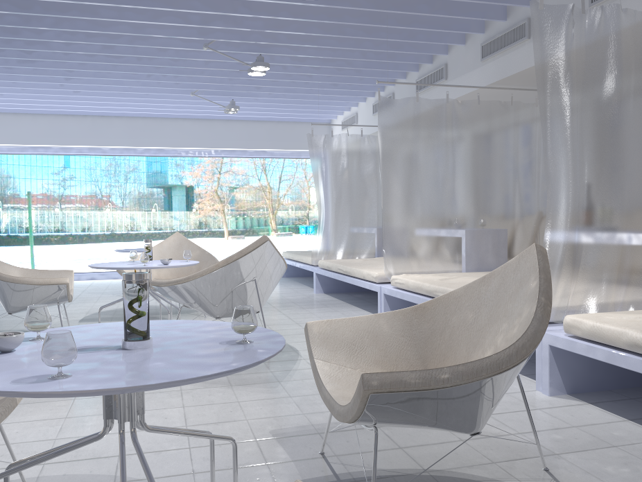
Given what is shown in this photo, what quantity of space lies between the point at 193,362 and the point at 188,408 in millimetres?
1560

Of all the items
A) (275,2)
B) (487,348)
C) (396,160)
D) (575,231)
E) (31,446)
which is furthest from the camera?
(396,160)

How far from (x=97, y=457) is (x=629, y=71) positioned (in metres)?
2.91

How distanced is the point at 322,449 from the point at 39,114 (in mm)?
8302

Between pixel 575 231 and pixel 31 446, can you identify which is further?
pixel 575 231

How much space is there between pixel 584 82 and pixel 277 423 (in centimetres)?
215

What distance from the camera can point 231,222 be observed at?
1150 centimetres

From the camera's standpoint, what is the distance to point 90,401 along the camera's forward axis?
2.94 metres

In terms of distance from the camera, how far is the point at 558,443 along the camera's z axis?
2.28 metres

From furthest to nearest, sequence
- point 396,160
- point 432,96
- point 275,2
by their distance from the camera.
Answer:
point 432,96, point 396,160, point 275,2

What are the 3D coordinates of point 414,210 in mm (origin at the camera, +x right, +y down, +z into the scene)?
(779, -255, 5123)

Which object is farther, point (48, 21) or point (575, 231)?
point (48, 21)

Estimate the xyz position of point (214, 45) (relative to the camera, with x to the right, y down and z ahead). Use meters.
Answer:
(-1.00, -1.83, 5.78)

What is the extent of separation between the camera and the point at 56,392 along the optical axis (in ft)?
3.74

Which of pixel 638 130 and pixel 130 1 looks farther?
pixel 130 1

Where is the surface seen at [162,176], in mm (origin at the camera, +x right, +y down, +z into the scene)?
(-2861, -1164, 11158)

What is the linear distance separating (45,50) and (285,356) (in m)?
3.88

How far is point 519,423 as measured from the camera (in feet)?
8.24

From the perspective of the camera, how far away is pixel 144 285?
1.52m

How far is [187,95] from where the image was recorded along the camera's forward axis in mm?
8112

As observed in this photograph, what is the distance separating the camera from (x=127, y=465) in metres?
2.15

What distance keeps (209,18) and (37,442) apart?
3748 millimetres

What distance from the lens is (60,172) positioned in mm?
10719
